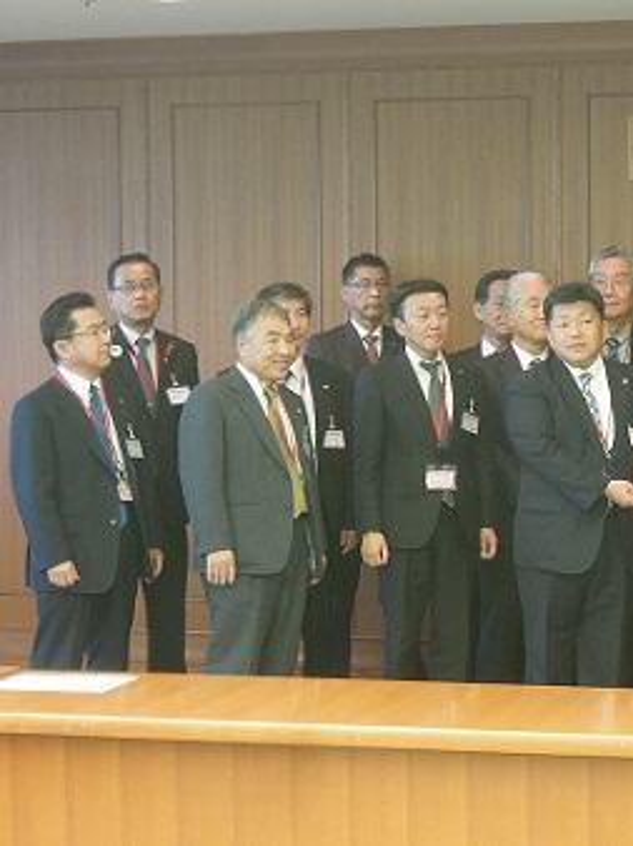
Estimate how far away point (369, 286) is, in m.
9.229
